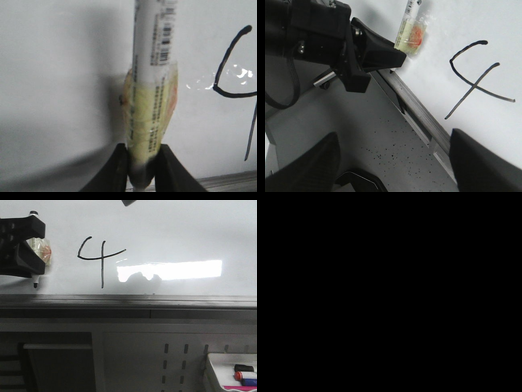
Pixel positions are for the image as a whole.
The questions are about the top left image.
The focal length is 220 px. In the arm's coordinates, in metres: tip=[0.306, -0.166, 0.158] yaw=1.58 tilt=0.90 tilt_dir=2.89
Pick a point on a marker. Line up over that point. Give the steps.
Marker: at (152, 88)
Where the gripper would land: (142, 160)
Gap right in the picture ~ -0.011 m (as if seen from straight overhead; perspective puts the point's pixel right of the landing spot)
Gap up in the picture ~ 0.019 m
Picture right, in the arm's axes = (cos(yaw), sin(yaw)) = (cos(1.58), sin(1.58)) = (-0.009, 1.000)
Picture up, in the arm's axes = (-sin(yaw), cos(yaw)) = (-1.000, -0.009)
Move = gap right * picture right + gap up * picture up = -0.011 * (-0.009, 1.000) + 0.019 * (-1.000, -0.009) = (-0.019, -0.011) m
Goal = tip + move = (0.306, -0.166) + (-0.019, -0.011) = (0.287, -0.177) m
Length of the move = sqrt((-0.019)**2 + (-0.011)**2) = 0.022 m
Already lined up (within 0.02 m)? 0.022 >= 0.02, so no
